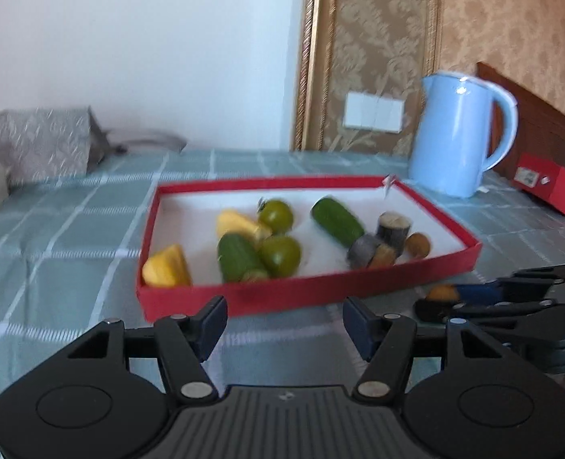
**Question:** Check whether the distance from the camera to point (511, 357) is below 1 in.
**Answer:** no

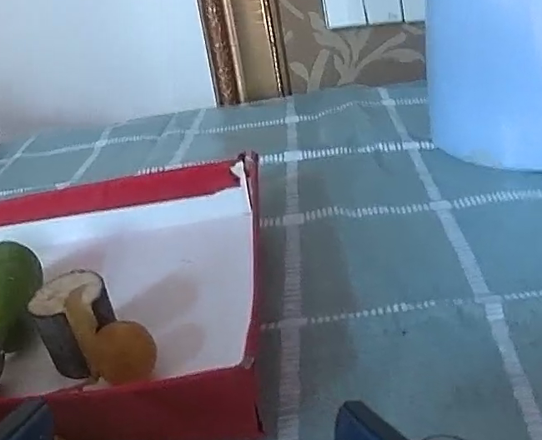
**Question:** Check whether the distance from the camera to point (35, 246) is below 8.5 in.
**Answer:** no

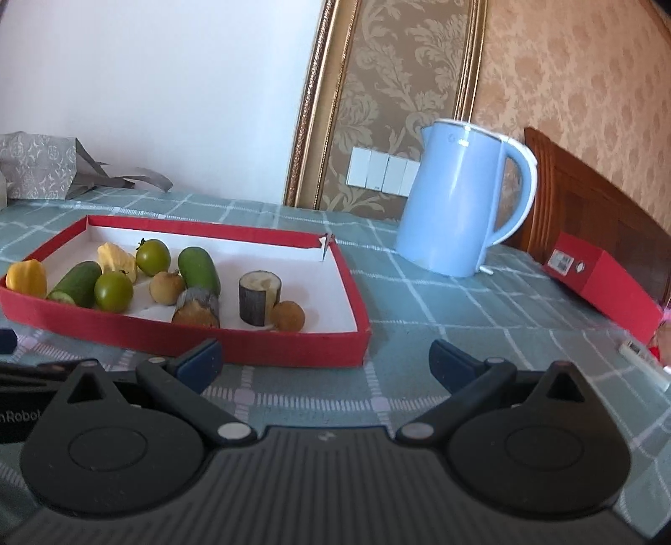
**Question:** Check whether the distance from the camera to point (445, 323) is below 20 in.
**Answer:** yes

